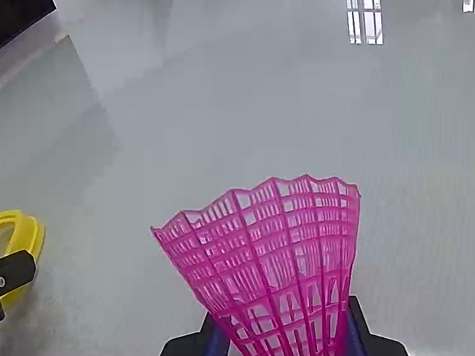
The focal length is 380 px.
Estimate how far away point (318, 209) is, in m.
0.104
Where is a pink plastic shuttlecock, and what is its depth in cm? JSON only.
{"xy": [276, 283], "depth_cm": 9.4}
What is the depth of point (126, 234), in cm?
20.0
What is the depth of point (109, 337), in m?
0.159
